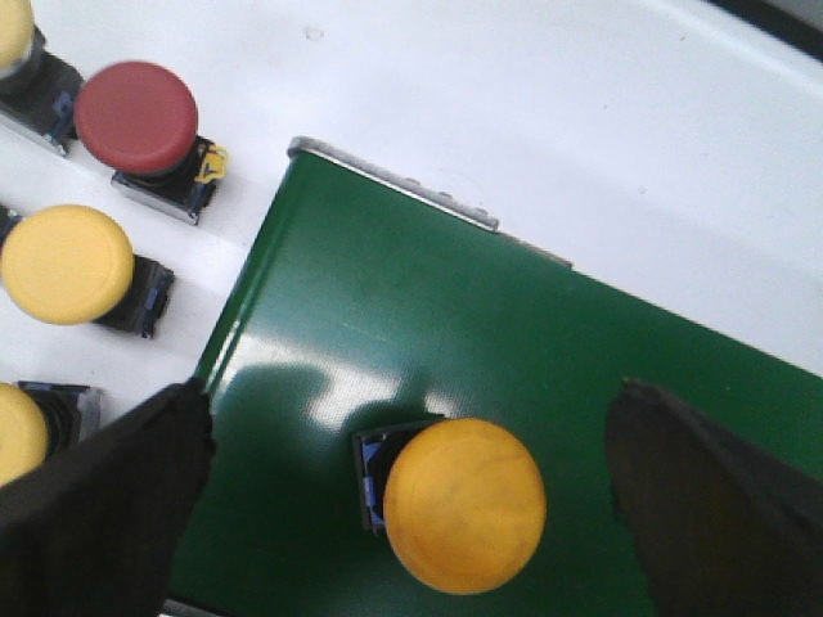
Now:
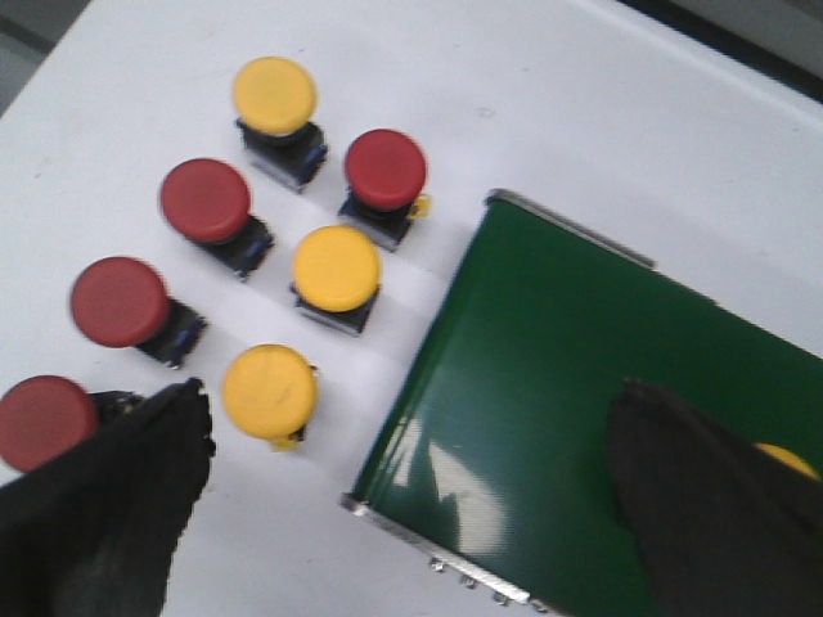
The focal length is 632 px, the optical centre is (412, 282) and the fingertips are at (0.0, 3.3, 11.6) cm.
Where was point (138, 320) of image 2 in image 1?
out of view
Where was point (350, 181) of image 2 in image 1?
[83, 140]
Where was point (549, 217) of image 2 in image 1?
[363, 172]
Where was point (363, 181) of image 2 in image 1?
[104, 138]
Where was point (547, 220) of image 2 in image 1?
[361, 175]
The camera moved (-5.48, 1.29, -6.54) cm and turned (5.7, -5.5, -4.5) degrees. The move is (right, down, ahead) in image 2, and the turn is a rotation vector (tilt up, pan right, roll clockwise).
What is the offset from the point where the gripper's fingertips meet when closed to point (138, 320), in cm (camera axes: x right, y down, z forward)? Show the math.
Match in image 1: out of view, so can't triangulate
Depth by eye: about 25.7 cm
Right of the camera = (x - centre x) * depth / focal length = (138 - 412) * 25.7 / 632 = -11.1 cm
Down from the camera = (y - centre y) * depth / focal length = (320 - 282) * 25.7 / 632 = 1.5 cm
Offset = (right, down, depth) - fingertips = (-11.1, 1.5, 25.7) - (0.0, 3.3, 11.6) = (-11.1, -1.8, 14.1) cm
Between the fingers? no
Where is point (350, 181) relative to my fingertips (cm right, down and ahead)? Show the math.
Match in image 1: (83, 140)
Lens distortion: small
Without the rotation = (83, 140) rotated by (-5.7, 5.5, 4.5) degrees = (171, 188)
Parallax in x = 171 - 350 = -179 px
Pixels from centre = 171 - 412 = -241 px
Depth = (focal length * move right - pixels from centre * move ahead) / parallax = (632 * (-5.48) - (-241) * (-6.54)) / (-179) = (-3463.36 - 1576.14) / (-179) = -5039.5 / (-179) = 28.2 cm
Right of the camera = (x - centre x) * depth / focal length = (350 - 412) * 28.2 / 632 = -2.8 cm
Down from the camera = (y - centre y) * depth / focal length = (181 - 282) * 28.2 / 632 = -4.5 cm
Offset = (right, down, depth) - fingertips = (-2.8, -4.5, 28.2) - (0.0, 3.3, 11.6) = (-2.8, -7.8, 16.6) cm
Between the fingers? no
